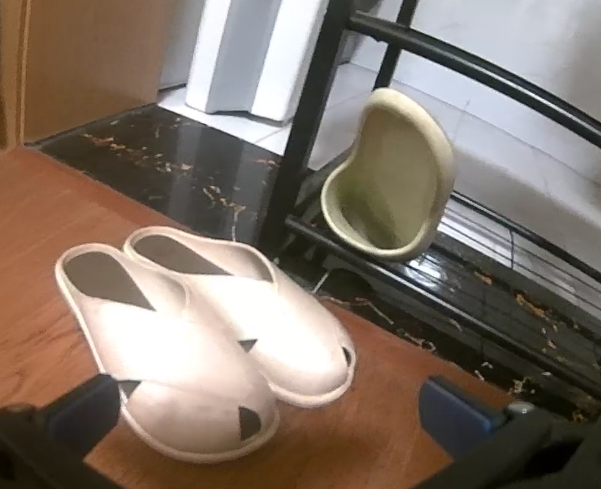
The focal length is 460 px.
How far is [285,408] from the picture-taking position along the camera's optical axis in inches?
13.05

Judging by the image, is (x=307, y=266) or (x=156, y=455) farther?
(x=307, y=266)

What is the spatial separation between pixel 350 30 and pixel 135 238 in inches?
10.50

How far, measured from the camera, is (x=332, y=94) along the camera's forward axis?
1.179 m

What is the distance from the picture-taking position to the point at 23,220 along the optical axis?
0.416 metres

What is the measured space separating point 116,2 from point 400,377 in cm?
60.2

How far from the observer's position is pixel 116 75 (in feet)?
2.092

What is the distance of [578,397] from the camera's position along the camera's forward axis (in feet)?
1.447

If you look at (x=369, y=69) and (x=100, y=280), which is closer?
(x=100, y=280)

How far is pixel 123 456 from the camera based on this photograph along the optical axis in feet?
0.845

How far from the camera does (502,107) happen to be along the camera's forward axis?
1.564 m

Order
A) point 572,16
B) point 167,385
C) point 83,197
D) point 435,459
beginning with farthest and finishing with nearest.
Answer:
point 572,16, point 83,197, point 435,459, point 167,385

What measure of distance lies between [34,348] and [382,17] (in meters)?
1.691

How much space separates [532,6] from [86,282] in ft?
5.571

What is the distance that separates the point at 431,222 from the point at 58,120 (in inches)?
20.21

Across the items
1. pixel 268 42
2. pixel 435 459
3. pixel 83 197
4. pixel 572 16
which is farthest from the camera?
pixel 572 16

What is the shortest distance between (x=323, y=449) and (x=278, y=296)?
119 millimetres

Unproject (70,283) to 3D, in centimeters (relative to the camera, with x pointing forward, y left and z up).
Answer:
(33.1, 18.1, -2.9)

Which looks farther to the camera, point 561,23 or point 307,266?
point 561,23

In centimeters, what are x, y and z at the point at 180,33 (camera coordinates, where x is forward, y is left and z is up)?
(76.8, 21.5, 39.2)

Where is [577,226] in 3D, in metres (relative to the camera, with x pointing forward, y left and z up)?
(0.968, -0.669, 0.050)

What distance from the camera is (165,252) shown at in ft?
1.352

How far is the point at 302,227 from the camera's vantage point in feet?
1.428
